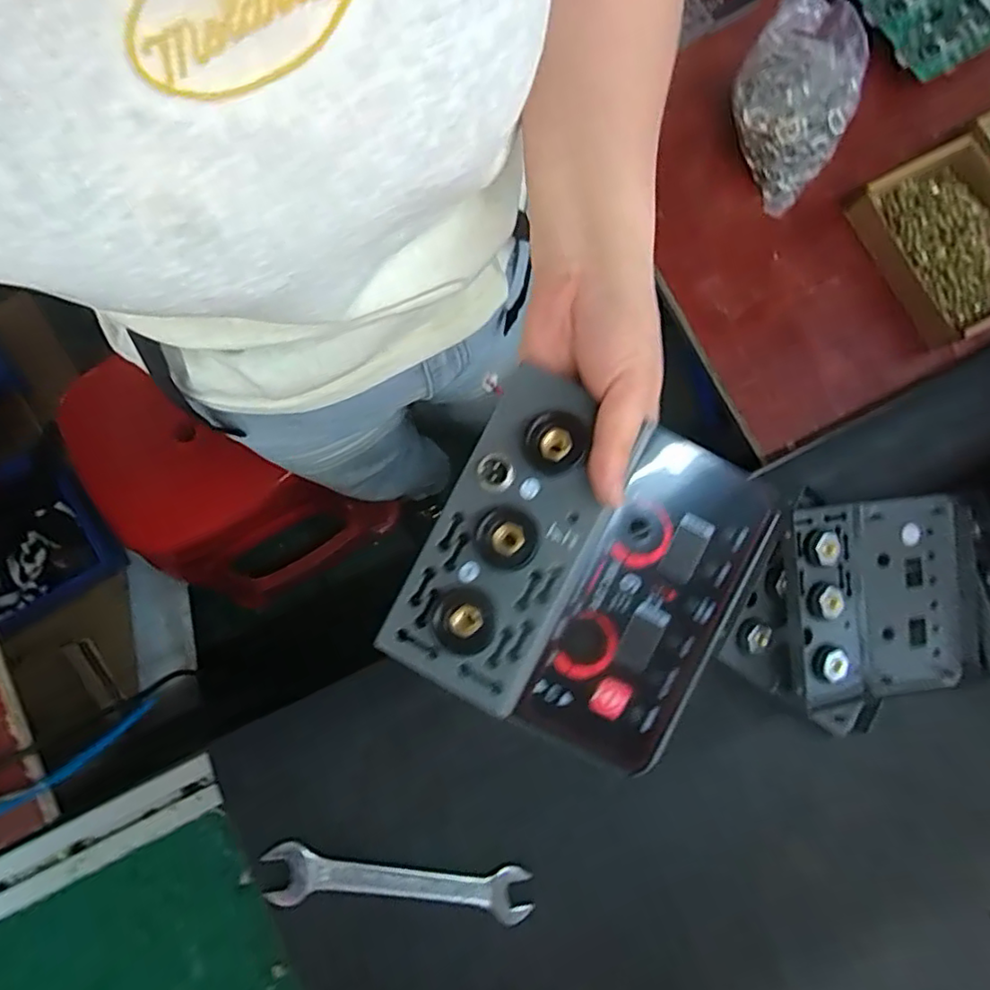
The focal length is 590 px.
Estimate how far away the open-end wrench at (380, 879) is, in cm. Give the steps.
Opposite edges: (260, 858), (530, 880)
Actual size parallel to the image plane ≈ 20.3 cm
Size in the image = √((530 − 260)² + (880 − 858)²) = 271 px
Depth = focal length × actual size / size in the image = 590 × 20.3 / 271 = 44.2 cm
